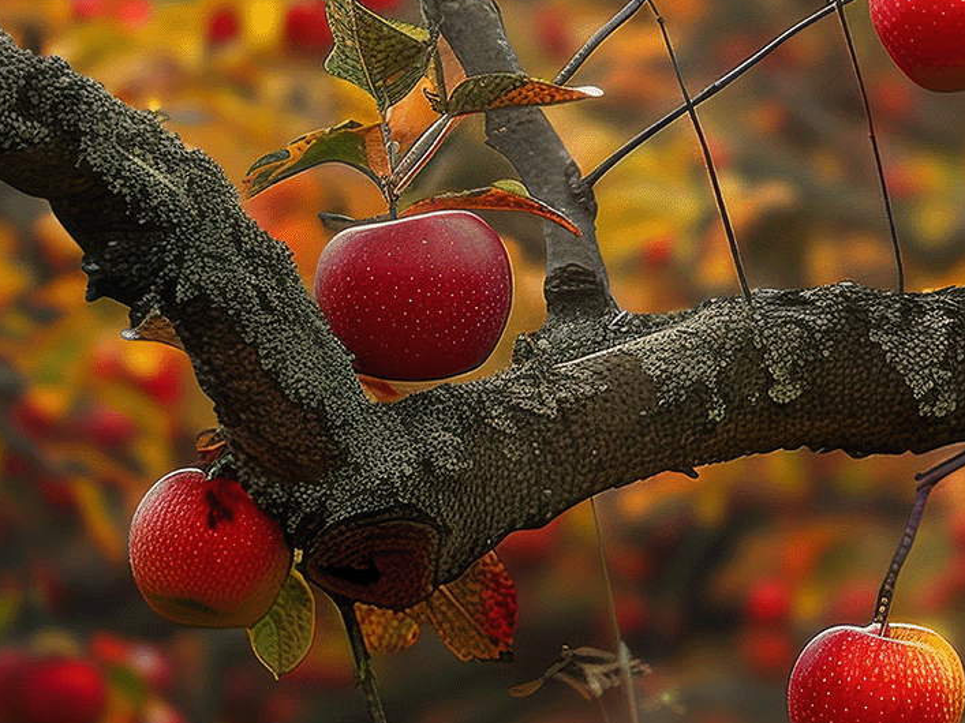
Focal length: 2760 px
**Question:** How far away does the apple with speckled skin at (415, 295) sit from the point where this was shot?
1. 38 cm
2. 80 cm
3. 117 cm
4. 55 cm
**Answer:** 3

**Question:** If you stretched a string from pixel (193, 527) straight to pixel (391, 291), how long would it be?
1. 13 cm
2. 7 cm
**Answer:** 1

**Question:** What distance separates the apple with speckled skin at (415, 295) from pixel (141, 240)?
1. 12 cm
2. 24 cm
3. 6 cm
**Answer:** 1

